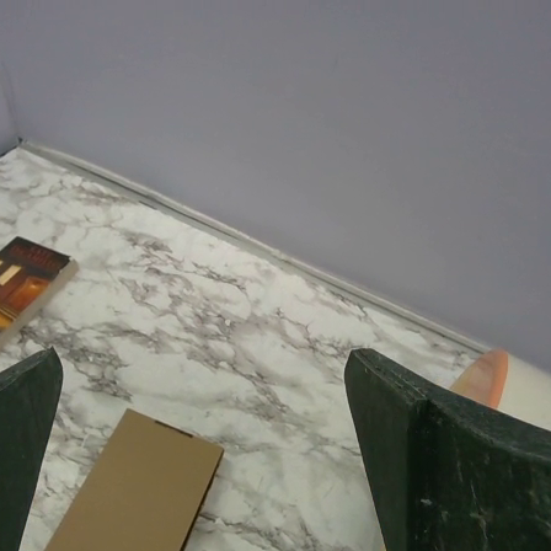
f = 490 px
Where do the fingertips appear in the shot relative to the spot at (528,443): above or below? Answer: Above
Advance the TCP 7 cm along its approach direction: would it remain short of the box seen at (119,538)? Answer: No
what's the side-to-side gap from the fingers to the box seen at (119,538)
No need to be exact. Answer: 10 cm to the left
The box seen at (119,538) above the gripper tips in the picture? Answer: No
